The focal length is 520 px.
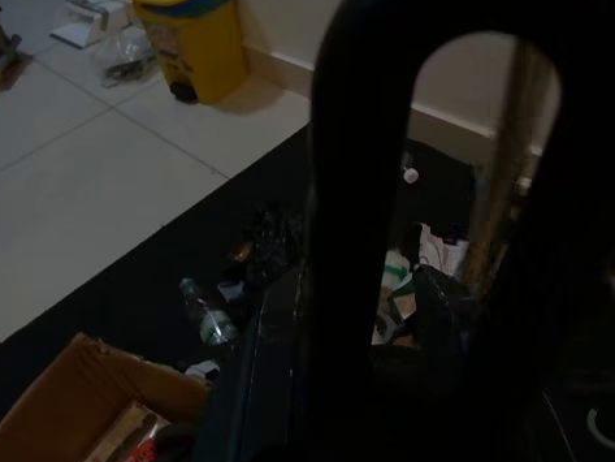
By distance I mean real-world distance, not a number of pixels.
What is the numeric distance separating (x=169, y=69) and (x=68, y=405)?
96.4 centimetres

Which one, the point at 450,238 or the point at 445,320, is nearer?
the point at 445,320

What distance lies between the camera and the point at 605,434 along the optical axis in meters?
0.565

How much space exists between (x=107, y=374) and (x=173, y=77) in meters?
0.922

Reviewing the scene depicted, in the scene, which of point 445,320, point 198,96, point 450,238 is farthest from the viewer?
point 198,96

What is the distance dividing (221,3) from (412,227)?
77.6cm

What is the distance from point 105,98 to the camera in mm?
1405

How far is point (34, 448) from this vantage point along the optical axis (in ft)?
1.877

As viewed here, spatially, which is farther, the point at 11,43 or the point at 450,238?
the point at 11,43

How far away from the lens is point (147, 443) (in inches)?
23.75

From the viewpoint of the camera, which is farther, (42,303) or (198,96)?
(198,96)

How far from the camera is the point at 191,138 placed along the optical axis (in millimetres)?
1236

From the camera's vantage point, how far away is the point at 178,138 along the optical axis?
4.073ft

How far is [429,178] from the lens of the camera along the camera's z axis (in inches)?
35.40

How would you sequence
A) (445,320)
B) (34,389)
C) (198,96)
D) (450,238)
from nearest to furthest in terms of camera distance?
1. (445,320)
2. (34,389)
3. (450,238)
4. (198,96)

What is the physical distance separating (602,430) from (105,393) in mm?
583

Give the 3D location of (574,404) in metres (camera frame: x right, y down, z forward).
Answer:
(0.308, 0.200, 0.587)

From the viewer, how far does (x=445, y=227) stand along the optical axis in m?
0.818

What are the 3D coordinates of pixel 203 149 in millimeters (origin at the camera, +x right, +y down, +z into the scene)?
(-238, -188, 1204)

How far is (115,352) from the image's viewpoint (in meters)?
0.598

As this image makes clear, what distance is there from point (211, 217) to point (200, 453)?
870mm

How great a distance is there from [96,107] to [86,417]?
0.970m

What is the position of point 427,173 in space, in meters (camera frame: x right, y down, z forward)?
(0.212, -0.100, 0.908)
